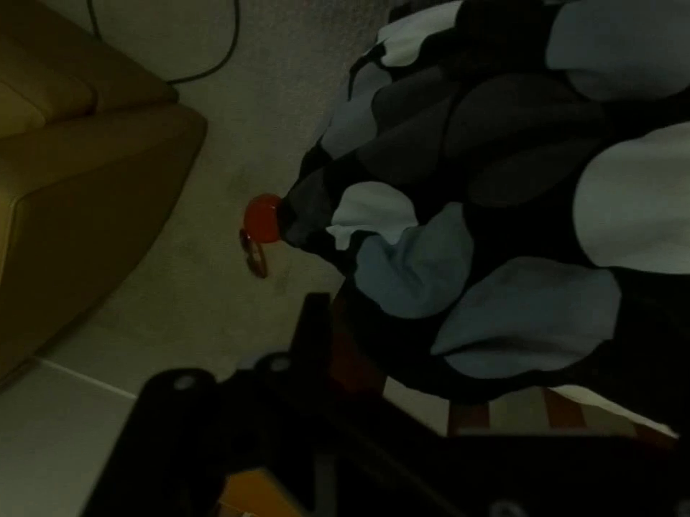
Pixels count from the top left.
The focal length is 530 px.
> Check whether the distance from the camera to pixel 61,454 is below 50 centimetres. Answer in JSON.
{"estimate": false}
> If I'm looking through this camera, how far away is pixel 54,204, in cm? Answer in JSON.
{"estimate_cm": 80.2}
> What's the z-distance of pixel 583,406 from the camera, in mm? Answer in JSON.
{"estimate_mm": 493}
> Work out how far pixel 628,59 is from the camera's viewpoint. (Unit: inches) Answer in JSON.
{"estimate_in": 11.7}
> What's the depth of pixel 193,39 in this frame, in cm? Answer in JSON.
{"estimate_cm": 115.6}
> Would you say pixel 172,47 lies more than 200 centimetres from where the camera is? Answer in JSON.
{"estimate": false}
